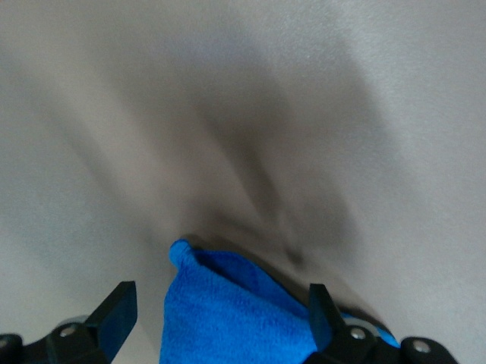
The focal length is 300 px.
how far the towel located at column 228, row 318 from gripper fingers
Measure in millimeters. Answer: Around 15 mm, I'd say.
